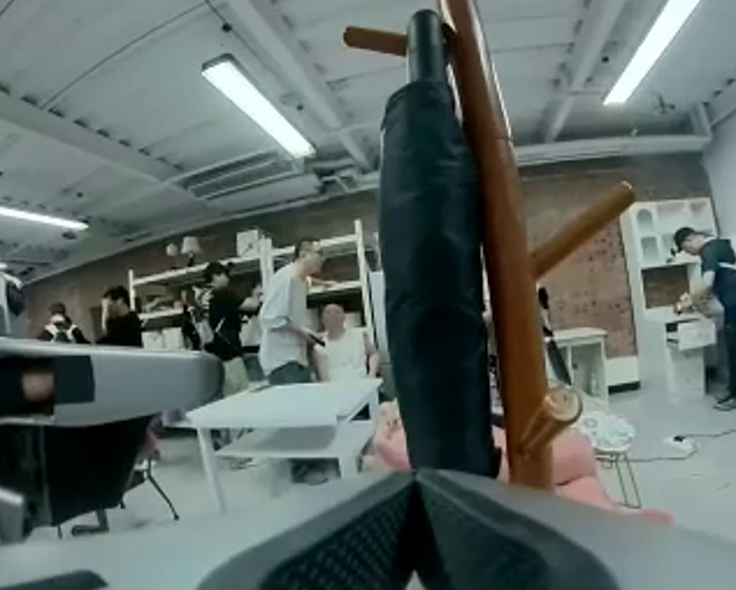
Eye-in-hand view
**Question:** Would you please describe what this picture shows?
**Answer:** A gripper faces a wooden coat rack with a folded black umbrella hanging on it, in a bright room with white furniture, shelves and several people in the background.

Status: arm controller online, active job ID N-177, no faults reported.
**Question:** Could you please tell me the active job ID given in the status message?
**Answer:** The active job ID is N-177.

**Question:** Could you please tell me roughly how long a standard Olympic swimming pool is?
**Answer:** A standard Olympic swimming pool is 50 metres long.

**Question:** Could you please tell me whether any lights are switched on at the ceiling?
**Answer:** Yes, they are on.

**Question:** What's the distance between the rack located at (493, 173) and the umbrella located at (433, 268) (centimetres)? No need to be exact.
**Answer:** They're about 7cm apart.

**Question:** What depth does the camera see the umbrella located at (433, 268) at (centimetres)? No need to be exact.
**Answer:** About 19cm.

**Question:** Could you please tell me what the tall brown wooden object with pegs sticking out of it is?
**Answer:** A coat rack

